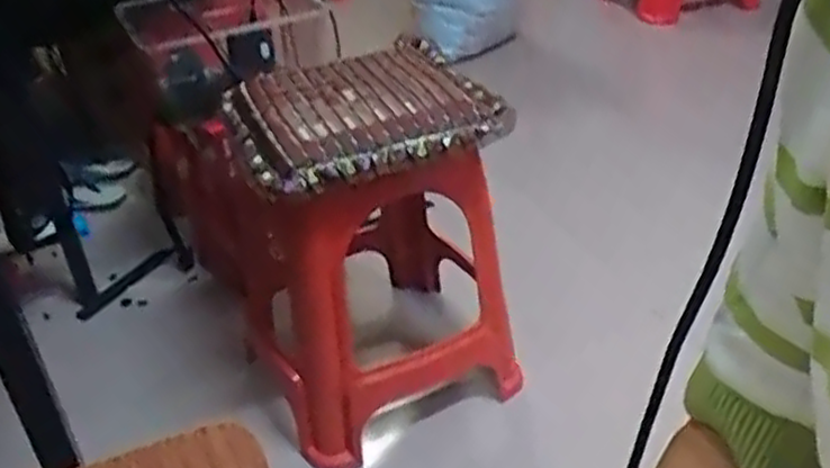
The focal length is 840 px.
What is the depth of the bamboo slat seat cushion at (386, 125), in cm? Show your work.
Edge pixels: (244, 163), (500, 95)
True size: about 32.8 cm
Apparent size = sqrt((500 - 244)^2 + (163 - 95)^2) = 265 px
Distance from the camera = focal length * true size / apparent size = 840 * 32.8 / 265 = 104.0 cm
